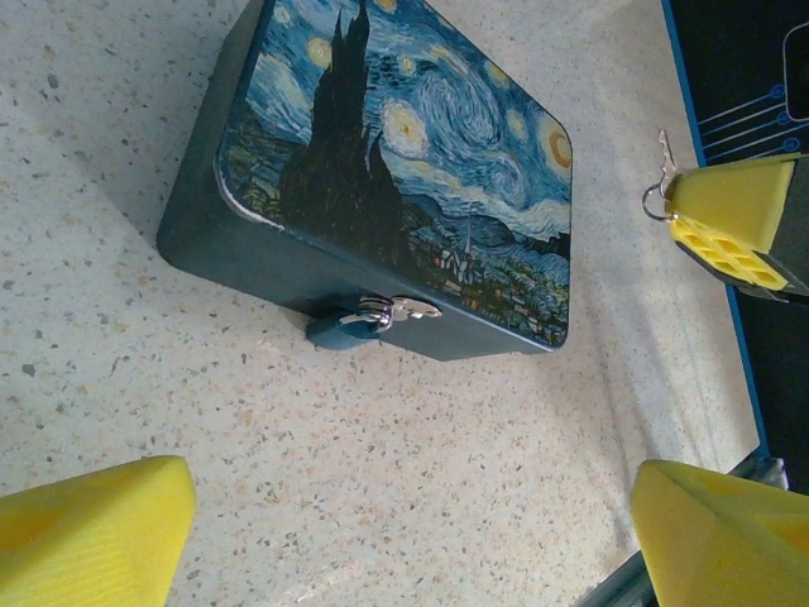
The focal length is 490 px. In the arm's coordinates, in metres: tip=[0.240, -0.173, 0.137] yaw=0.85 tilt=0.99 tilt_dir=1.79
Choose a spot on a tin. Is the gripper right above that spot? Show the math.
Tin: at (378, 165)
Going straight down, the gripper lands at: (187, 459)
Offset right in the image: about 0.029 m
Offset up in the image: about 0.102 m
Image right, in the arm's axes = (cos(yaw), sin(yaw)) = (cos(0.85), sin(0.85)) = (0.660, 0.751)
Image up, in the arm's axes = (-sin(yaw), cos(yaw)) = (-0.751, 0.660)
Move = offset right * image right + offset up * image up = 0.029 * (0.660, 0.751) + 0.102 * (-0.751, 0.660) = (-0.057, 0.089) m
New position = tip + move = (0.240, -0.173) + (-0.057, 0.089) = (0.183, -0.084) m
Length of the move = sqrt((-0.057)^2 + 0.089^2) = 0.106 m
Lined up (within 0.02 m)? 0.106 >= 0.02, so no
